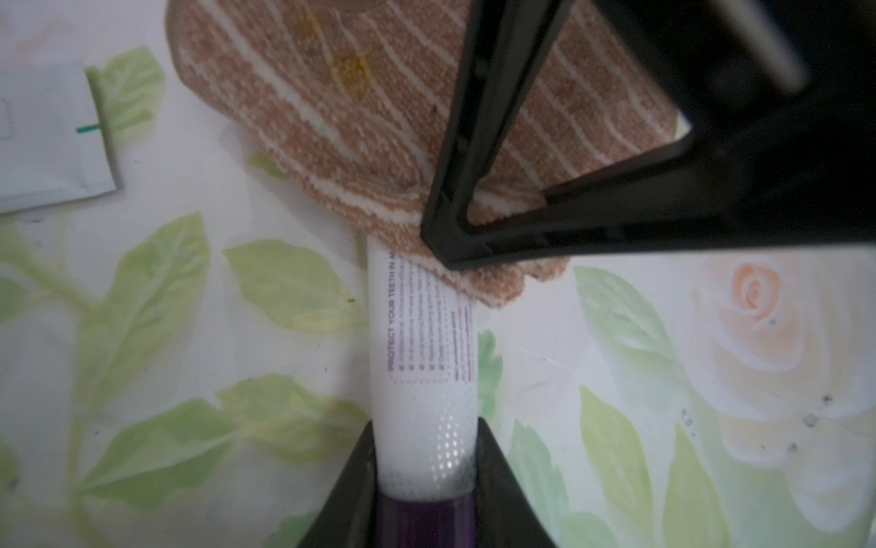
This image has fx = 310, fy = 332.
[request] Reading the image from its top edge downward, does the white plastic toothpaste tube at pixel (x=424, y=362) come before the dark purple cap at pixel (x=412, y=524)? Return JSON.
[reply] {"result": "yes"}
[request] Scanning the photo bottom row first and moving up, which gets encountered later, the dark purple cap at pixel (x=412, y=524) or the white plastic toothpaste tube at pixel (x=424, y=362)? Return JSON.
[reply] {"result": "the white plastic toothpaste tube"}
